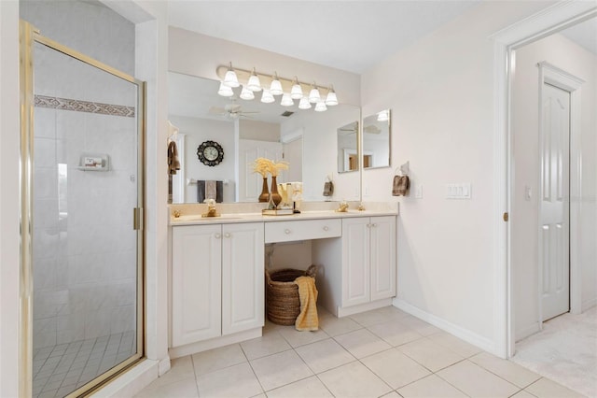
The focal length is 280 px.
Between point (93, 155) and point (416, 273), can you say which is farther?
point (416, 273)

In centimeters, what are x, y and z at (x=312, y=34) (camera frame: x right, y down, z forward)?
(12, -134, 228)

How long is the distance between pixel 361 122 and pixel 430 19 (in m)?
1.11

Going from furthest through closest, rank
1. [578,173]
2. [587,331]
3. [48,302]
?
[578,173]
[587,331]
[48,302]

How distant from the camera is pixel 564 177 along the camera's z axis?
8.04 feet

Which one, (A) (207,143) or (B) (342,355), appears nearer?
(B) (342,355)

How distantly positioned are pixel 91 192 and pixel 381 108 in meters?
2.56

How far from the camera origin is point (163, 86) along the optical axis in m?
1.67

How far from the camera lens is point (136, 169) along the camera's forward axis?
1.68 meters

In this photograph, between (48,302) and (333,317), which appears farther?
(333,317)

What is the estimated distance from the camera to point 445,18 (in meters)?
2.09

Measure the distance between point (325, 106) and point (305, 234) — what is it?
55.2 inches

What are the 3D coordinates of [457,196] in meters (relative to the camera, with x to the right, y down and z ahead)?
(1.17, -0.02, 2.07)

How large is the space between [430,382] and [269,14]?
2.57m

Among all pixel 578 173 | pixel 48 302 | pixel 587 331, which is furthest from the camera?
pixel 578 173

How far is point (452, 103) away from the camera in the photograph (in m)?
2.11

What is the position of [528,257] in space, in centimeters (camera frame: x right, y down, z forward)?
(169, 43, 205)

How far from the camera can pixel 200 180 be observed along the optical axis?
2314 millimetres

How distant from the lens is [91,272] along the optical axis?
1974 mm

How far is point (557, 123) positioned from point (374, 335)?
233 centimetres

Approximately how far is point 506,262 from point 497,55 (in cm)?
132

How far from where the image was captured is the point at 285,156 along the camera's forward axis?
2.71 m

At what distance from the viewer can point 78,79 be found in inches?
72.3
